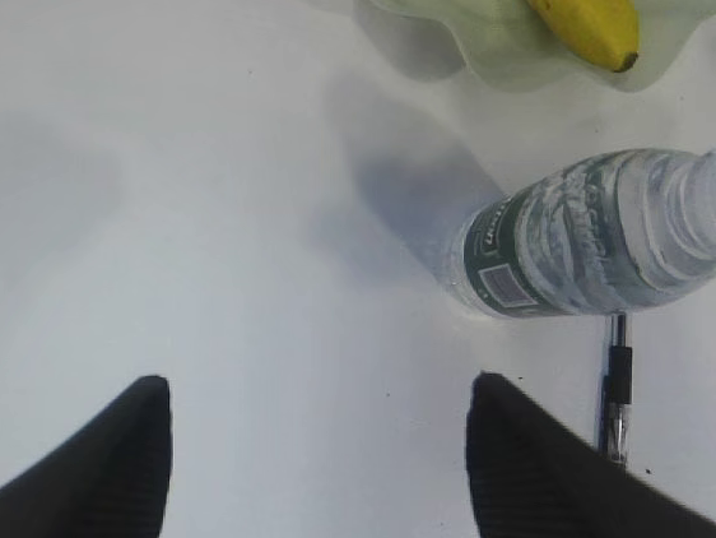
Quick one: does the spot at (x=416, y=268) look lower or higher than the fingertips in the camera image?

In the camera image, the spot at (x=416, y=268) appears higher than the fingertips.

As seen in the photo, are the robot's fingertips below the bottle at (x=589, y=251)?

Yes.

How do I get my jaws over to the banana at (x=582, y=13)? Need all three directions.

Shift 13.1 centimetres right, 7.2 centimetres up and 23.1 centimetres forward.

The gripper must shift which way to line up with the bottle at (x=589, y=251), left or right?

From what I can see, right.

